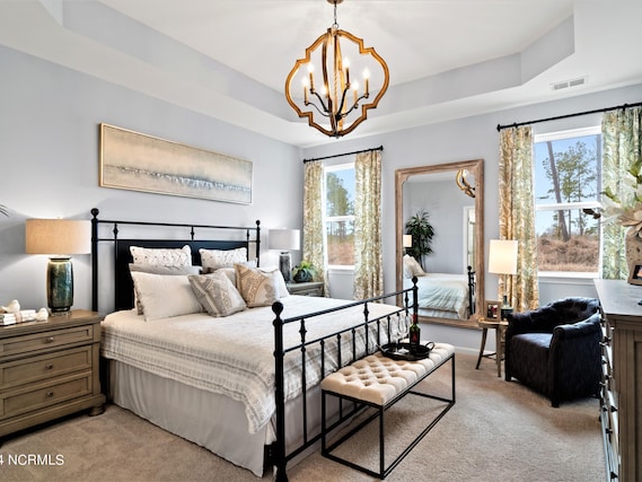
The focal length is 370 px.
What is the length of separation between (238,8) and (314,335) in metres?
2.57

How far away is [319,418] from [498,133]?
359 centimetres

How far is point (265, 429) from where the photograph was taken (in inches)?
81.4

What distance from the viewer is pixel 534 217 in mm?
3991

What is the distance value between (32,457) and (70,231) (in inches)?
59.4

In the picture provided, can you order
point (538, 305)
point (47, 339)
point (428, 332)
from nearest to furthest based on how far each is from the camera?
point (47, 339)
point (538, 305)
point (428, 332)

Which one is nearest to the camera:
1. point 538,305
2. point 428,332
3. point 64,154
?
point 64,154

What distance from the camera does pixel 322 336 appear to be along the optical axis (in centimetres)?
250

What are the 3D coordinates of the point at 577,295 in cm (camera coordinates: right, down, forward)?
(261, 55, 381)

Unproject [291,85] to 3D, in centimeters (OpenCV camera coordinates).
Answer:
(-34, -182, 439)

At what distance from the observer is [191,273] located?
359cm

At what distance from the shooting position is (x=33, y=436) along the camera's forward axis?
2.59m

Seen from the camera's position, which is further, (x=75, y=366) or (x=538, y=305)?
(x=538, y=305)

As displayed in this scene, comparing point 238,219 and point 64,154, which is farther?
point 238,219

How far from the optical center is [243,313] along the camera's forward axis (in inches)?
128

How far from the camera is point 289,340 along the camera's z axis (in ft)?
7.82

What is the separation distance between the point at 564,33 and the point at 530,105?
41.8 inches

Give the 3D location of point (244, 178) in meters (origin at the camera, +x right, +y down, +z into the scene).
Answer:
(-1.00, -0.80, 4.87)

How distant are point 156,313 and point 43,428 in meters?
1.07

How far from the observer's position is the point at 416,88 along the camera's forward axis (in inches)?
169

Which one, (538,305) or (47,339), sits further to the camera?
(538,305)

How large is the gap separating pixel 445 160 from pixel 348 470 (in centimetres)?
364

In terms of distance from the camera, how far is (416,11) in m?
2.99
